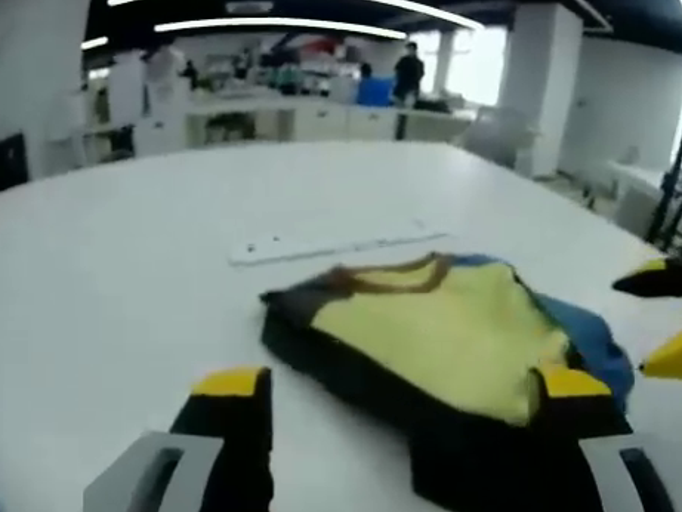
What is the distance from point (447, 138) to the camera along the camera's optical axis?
2.848 m

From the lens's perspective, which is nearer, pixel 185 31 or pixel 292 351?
pixel 292 351

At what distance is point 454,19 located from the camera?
3.904m

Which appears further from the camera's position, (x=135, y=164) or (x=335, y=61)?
(x=335, y=61)

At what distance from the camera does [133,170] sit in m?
0.646

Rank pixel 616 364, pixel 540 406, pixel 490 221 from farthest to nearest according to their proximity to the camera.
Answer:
pixel 490 221
pixel 616 364
pixel 540 406

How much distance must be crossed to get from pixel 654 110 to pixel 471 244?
175.20 inches

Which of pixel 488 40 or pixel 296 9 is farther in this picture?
pixel 296 9

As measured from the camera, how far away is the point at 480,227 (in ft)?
1.486

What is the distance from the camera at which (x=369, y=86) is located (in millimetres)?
2266

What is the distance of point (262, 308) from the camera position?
0.931 ft

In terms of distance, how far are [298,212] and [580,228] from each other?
1.704 ft

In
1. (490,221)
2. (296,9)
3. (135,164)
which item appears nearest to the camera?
(490,221)

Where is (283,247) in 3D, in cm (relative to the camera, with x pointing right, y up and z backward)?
(-6.9, 0.9, -37.5)

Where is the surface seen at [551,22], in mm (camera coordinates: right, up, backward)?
(2493, 2978, -2494)

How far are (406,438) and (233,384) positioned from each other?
131mm

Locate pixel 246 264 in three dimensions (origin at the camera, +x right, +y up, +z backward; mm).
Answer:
(-107, -10, -345)

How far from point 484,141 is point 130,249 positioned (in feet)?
9.336

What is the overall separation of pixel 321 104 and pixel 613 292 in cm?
211.9

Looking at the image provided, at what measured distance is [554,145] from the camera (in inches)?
131.43

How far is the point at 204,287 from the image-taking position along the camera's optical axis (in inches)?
11.92

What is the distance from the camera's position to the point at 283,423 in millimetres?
185

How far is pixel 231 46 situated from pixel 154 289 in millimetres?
5804
